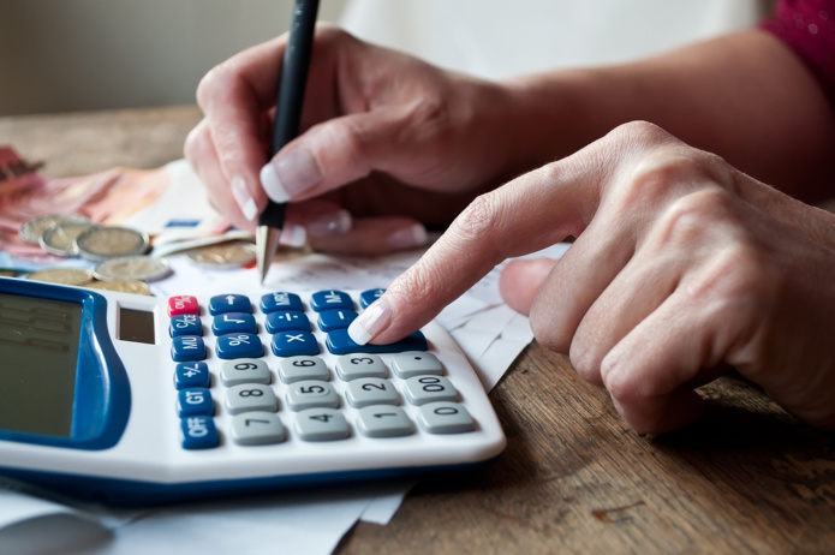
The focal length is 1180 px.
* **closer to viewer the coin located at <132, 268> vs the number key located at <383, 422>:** The number key.
